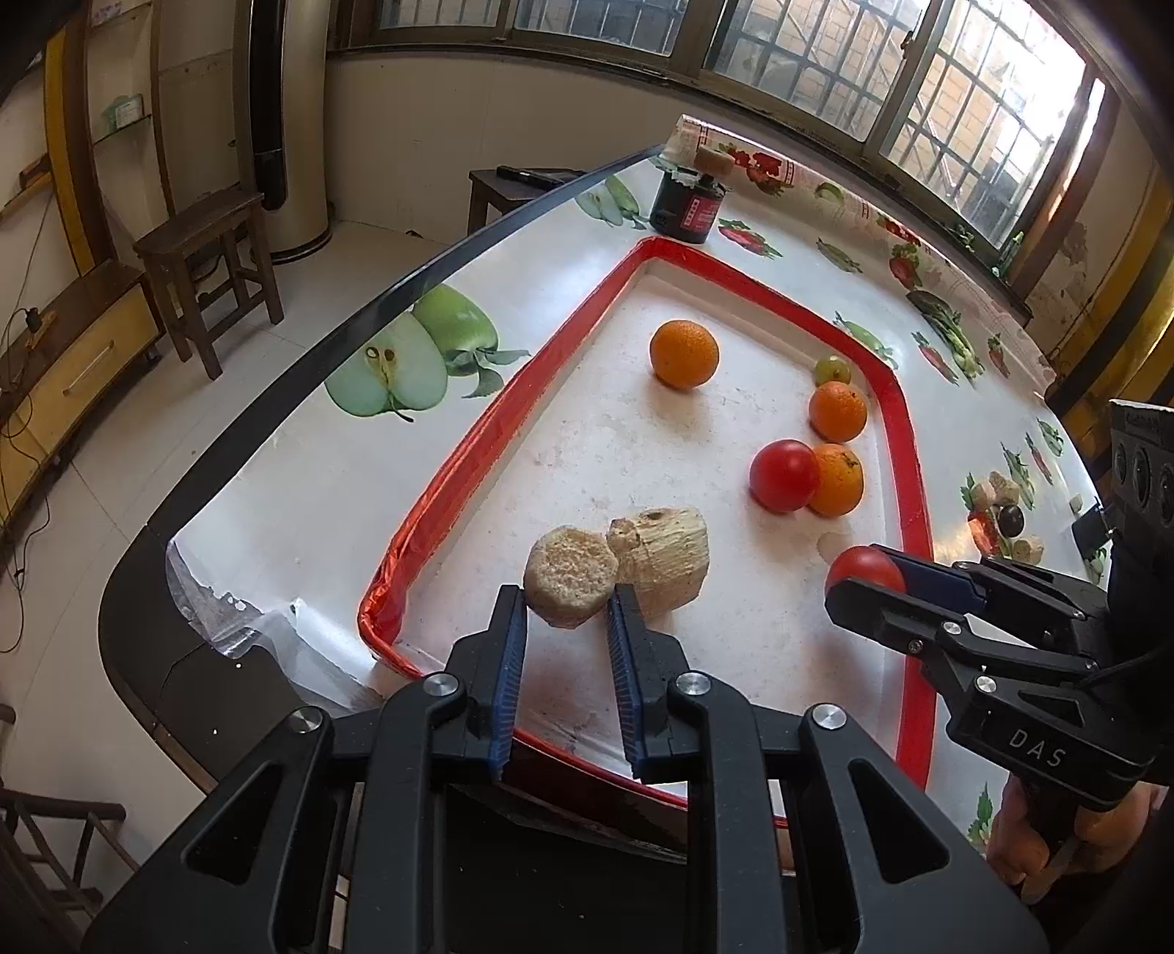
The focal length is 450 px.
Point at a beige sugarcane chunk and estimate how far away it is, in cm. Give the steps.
Pixel: (662, 548)
Edge pixels: (649, 509), (677, 607)
Span in the image = √((677 − 649)² + (607 − 509)²) = 102 px
Actual span ≈ 3.2 cm
Depth = focal length × actual span / span in the image = 450 × 3.2 / 102 = 14.1 cm
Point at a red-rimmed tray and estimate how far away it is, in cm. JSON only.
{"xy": [478, 455], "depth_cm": 15.2}
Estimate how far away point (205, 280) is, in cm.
131.4
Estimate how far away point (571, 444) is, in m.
0.19
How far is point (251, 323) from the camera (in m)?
1.22
